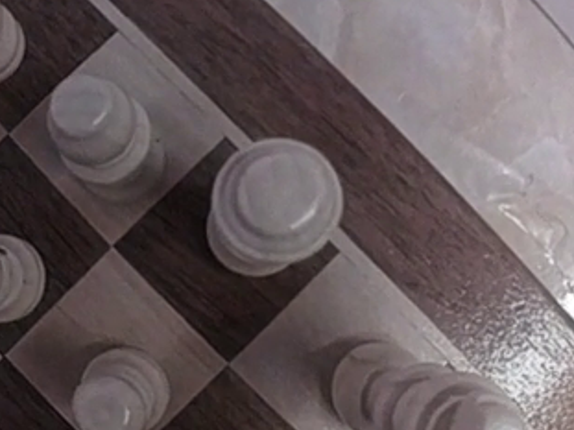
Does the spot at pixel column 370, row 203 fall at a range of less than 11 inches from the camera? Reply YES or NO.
YES

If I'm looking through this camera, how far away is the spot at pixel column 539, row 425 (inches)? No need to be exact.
The camera is 5 inches from the spot at pixel column 539, row 425.

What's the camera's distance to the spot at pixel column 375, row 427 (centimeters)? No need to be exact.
Approximately 9 centimeters.

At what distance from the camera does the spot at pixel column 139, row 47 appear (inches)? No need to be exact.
5 inches or so.

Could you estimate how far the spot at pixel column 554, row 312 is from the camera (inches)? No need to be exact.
The camera is 5 inches from the spot at pixel column 554, row 312.

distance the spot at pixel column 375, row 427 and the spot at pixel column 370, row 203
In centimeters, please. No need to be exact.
About 5 centimeters.

